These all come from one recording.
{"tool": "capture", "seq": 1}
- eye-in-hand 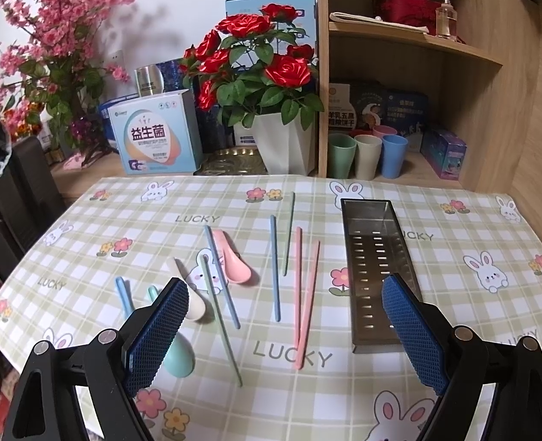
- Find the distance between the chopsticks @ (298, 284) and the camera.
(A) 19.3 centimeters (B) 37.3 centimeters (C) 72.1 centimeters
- B
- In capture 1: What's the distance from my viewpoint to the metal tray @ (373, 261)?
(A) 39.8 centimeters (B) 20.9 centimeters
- A
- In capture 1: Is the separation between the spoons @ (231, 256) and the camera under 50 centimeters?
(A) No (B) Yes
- B
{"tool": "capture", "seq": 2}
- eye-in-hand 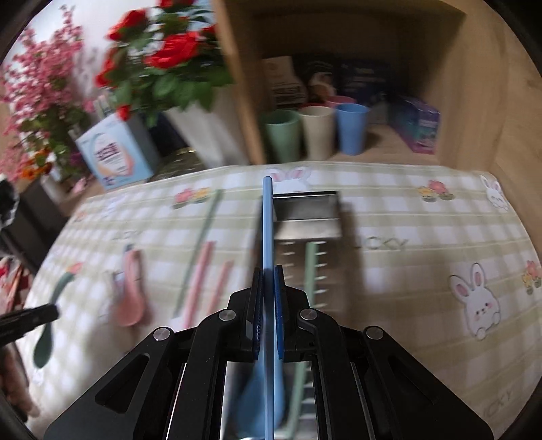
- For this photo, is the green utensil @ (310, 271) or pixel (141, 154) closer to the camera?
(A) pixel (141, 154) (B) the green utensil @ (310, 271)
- B
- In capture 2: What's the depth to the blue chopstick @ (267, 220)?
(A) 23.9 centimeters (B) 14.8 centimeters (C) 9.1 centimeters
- B
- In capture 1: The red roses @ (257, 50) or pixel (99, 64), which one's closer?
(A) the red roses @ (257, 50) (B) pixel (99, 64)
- A
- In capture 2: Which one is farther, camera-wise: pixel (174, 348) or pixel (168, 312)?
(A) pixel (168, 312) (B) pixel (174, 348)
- A
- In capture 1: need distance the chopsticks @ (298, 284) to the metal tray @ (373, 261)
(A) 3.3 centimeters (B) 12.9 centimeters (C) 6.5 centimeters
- B
